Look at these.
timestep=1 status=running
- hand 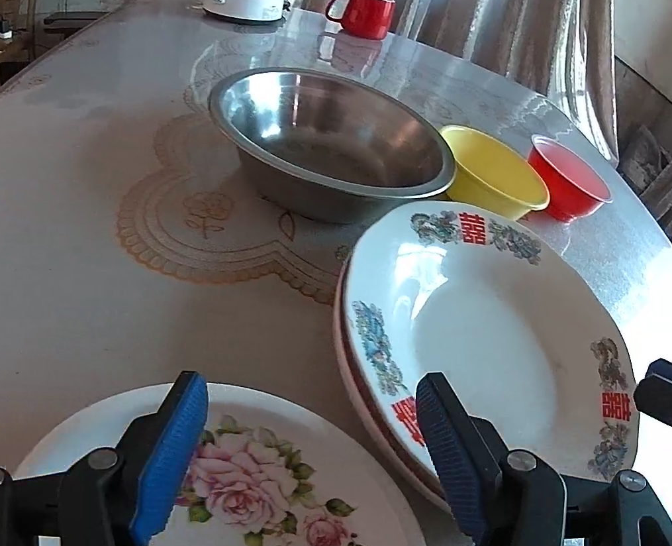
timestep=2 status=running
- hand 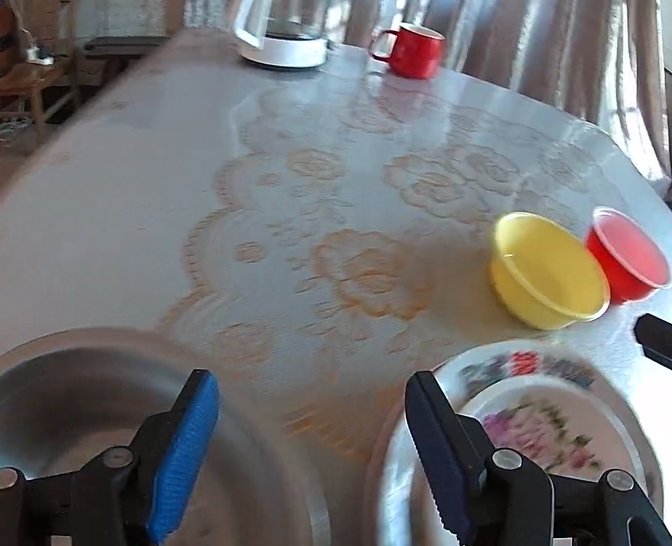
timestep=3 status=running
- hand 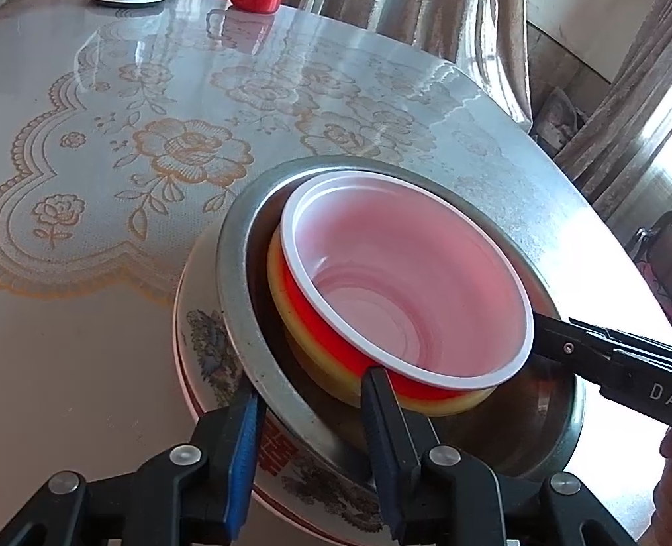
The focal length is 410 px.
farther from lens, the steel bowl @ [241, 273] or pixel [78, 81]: pixel [78, 81]
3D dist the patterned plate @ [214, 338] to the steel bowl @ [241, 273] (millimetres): 33
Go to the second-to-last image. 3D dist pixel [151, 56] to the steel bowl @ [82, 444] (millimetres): 587
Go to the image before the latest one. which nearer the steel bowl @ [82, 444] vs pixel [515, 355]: steel bowl @ [82, 444]
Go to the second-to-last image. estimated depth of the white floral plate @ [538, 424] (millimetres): 211
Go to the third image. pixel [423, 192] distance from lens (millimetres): 196
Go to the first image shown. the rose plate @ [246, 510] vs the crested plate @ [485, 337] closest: rose plate
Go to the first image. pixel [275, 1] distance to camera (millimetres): 538
